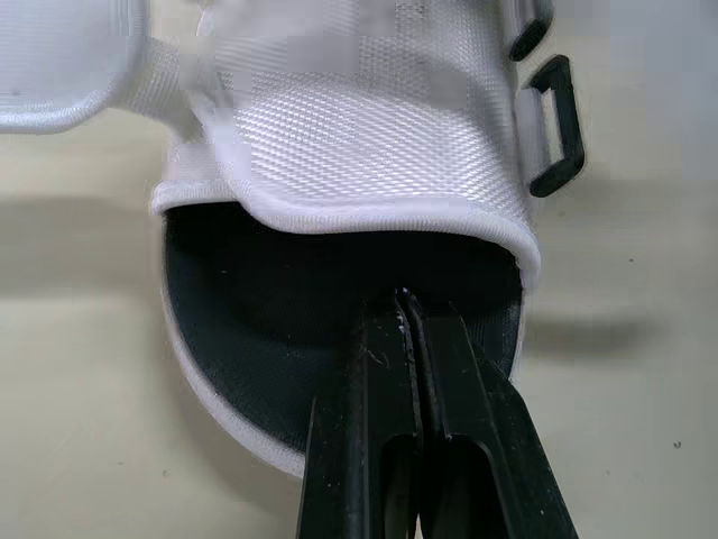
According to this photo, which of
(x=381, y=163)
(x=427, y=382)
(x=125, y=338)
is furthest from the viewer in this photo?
(x=125, y=338)

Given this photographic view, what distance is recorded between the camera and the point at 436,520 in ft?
0.200

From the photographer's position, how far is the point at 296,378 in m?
0.092

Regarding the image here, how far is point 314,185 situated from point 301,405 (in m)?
0.044

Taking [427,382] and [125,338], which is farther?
[125,338]

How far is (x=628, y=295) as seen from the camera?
0.123 m

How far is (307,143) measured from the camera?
0.288 ft

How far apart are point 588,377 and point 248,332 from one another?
0.084m

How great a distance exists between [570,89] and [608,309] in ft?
0.195

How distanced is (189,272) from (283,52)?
54mm

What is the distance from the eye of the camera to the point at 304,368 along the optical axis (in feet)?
0.307

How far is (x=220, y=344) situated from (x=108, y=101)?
59 millimetres

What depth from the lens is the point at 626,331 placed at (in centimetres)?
11.8

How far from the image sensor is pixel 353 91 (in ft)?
0.305

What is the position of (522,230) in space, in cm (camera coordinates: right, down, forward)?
(3.2, -0.8, 8.8)

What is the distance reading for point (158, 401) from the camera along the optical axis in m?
0.112

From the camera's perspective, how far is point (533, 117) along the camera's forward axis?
10.0 centimetres

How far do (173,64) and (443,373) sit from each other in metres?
0.088

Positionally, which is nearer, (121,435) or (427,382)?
(427,382)

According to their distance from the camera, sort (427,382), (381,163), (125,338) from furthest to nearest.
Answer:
(125,338)
(381,163)
(427,382)

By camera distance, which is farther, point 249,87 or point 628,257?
point 628,257

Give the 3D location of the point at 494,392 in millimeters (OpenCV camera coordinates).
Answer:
(20, 18, 65)

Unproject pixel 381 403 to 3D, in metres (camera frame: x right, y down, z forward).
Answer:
(0.003, 0.018, 0.061)
